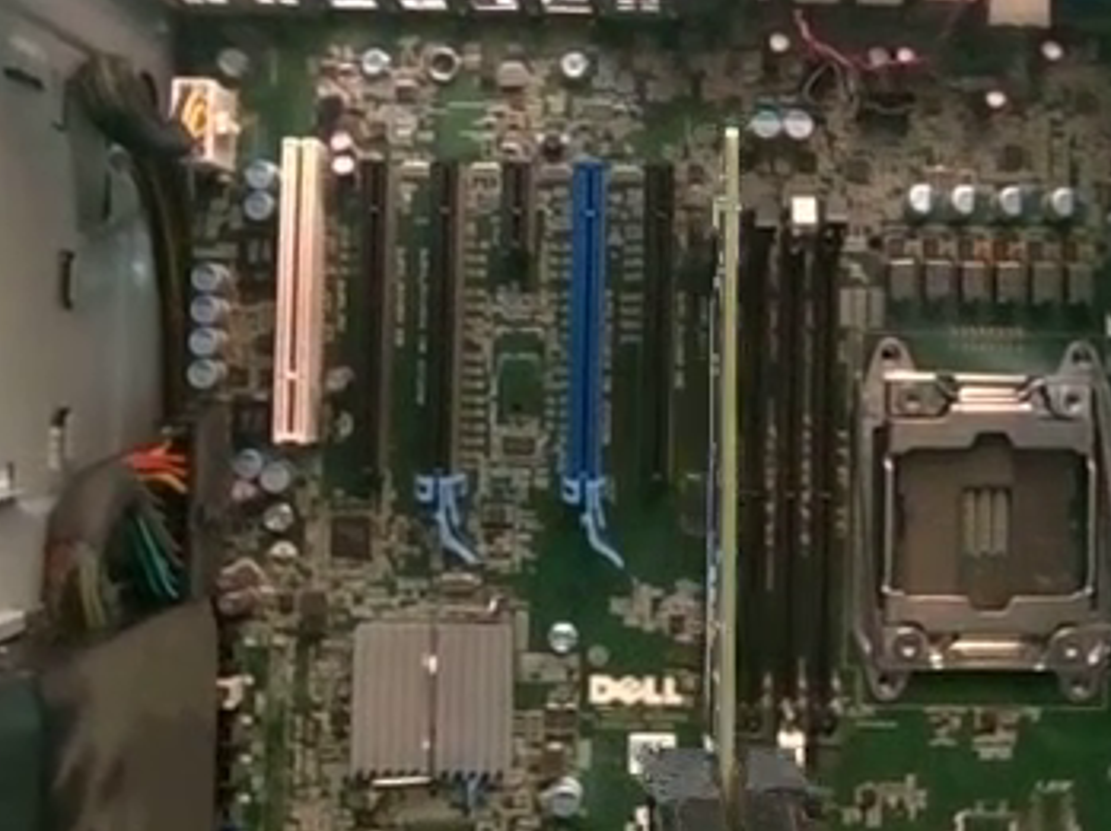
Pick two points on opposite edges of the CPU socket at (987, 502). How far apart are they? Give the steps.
Physical span ≈ 8.4 cm
Opposite edges: (985, 668), (990, 372)
Apparent span = √((990 − 985)² + (668 − 372)²) = 296 px
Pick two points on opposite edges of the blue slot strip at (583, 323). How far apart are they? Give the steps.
Physical span ≈ 10.8 cm
Opposite edges: (577, 164), (593, 549)
Apparent span = √((593 − 577)² + (549 − 164)²) = 385 px
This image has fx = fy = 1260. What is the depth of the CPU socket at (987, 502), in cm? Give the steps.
Depth = focal length × physical span ÷ apparent span = 1260 × 8.4 ÷ 296 = 35.8 cm
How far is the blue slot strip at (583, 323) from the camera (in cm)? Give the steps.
Depth = focal length × physical span ÷ apparent span = 1260 × 10.8 ÷ 385 = 35.3 cm
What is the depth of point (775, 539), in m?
0.36
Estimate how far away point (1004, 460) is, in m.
0.36
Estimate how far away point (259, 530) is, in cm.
36.0
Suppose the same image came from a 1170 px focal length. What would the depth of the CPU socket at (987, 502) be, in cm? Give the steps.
Depth = focal length × physical span ÷ apparent span = 1170 × 8.4 ÷ 296 = 33.2 cm
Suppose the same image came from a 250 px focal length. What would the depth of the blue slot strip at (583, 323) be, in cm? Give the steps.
Depth = focal length × physical span ÷ apparent span = 250 × 10.8 ÷ 385 = 7.0 cm
